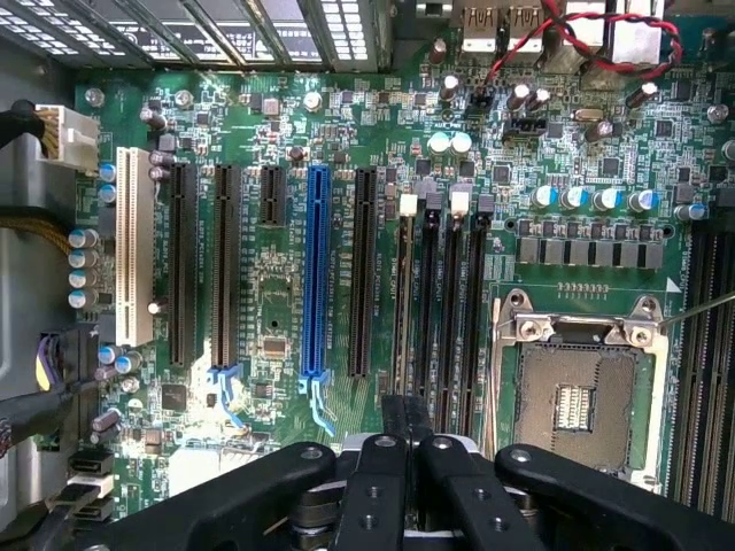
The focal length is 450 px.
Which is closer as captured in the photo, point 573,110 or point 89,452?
point 573,110

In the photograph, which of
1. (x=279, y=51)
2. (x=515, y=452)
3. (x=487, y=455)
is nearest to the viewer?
(x=515, y=452)

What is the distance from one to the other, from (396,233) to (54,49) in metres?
0.16

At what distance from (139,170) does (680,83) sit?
0.751 feet

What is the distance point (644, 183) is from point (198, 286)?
199 mm

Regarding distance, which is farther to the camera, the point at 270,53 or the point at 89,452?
the point at 89,452

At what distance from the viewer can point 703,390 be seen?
0.19 meters

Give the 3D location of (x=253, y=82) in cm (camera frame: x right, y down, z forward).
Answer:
(-5.0, -8.7, 19.7)

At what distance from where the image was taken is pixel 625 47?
159 mm

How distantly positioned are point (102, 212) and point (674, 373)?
0.26 meters

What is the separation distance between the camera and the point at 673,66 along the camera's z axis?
18.4 centimetres

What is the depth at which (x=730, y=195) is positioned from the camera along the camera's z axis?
183 mm

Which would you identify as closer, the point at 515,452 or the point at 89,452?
the point at 515,452

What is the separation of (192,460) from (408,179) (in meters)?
0.16

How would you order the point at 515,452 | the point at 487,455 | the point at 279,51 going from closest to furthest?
1. the point at 515,452
2. the point at 279,51
3. the point at 487,455

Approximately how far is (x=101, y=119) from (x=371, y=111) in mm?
122

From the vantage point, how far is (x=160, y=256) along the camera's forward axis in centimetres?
20.4

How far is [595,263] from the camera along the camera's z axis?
188mm

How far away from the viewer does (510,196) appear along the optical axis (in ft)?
0.64

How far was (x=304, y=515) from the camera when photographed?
9.7cm

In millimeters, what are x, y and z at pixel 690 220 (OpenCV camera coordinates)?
(137, -25, 189)

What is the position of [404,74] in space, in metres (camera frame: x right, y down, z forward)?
(0.016, -0.089, 0.193)

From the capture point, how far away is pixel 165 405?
0.21m
